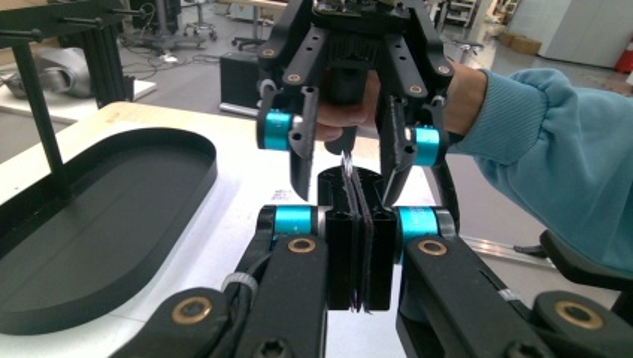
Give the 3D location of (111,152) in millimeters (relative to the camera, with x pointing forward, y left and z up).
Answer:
(425, 270, 33)

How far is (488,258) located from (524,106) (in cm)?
121.9

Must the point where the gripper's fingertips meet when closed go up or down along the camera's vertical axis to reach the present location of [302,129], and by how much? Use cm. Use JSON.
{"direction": "up", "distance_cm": 2.5}

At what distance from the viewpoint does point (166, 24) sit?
3.270m

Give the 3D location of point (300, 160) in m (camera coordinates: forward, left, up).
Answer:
(0.123, 0.005, 0.007)

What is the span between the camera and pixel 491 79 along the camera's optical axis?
0.752 ft

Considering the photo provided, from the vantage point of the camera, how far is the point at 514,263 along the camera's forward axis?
125.8 centimetres

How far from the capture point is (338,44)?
0.164 meters

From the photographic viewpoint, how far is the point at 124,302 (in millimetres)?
263

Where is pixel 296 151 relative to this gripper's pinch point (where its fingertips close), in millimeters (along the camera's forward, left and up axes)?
(9, 18, 17)

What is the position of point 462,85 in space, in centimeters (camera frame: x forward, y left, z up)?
(22.5, -10.3, 6.4)

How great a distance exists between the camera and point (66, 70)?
174.6 cm

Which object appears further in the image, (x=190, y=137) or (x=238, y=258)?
(x=190, y=137)

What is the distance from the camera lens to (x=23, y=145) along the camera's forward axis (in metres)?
1.500

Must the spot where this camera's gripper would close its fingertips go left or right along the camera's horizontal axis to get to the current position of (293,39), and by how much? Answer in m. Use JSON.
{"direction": "left", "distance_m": 0.021}

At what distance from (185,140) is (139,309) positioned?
0.853 ft

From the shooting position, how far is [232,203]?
1.277 ft

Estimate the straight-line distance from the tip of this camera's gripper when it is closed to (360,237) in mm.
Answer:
32

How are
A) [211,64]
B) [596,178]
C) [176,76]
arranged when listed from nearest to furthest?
1. [596,178]
2. [176,76]
3. [211,64]

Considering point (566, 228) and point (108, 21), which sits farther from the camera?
point (108, 21)

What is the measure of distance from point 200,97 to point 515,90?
229.9 cm

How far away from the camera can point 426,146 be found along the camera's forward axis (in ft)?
0.407

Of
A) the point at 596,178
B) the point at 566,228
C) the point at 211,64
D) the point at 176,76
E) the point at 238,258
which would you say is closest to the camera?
the point at 596,178

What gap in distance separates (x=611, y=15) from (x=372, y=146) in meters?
4.696

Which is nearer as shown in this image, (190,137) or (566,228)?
(566,228)

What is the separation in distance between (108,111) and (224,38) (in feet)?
12.321
